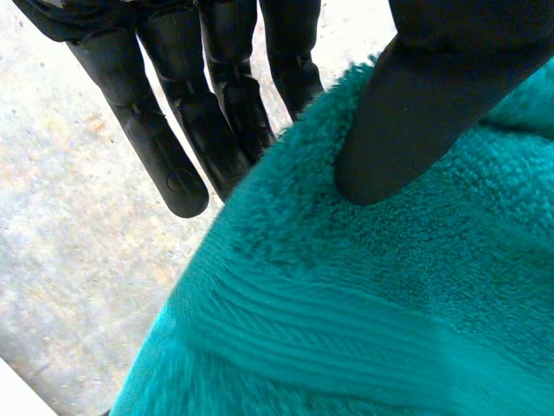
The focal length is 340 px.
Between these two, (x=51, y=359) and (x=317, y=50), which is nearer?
(x=51, y=359)

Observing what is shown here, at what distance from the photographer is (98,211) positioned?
551 mm

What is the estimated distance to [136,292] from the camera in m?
0.575

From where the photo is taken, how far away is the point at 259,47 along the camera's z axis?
0.614 meters

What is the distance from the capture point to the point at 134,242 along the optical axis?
57.0 centimetres

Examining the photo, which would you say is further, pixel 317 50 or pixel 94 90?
pixel 317 50

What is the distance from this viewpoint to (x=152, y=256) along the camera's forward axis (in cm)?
58.0

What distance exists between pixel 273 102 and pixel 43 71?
0.370 meters

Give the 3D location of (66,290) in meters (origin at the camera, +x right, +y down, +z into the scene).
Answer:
(-0.342, 0.129, 0.544)

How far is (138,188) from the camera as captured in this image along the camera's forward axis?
22.33 inches

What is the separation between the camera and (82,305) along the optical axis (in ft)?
1.811

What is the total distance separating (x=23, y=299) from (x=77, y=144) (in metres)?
0.257

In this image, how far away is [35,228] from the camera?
52.6cm

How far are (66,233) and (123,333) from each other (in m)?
0.190

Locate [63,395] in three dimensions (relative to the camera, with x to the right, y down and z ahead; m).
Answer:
(-0.351, 0.302, 0.551)

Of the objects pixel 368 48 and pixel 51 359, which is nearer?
pixel 51 359

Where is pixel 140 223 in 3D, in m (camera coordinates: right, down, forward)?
(-0.231, 0.021, 0.571)

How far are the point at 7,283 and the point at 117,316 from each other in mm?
168

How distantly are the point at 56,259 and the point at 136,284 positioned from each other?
128mm

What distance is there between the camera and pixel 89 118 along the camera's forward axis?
21.28 inches

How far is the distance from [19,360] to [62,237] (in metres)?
0.204
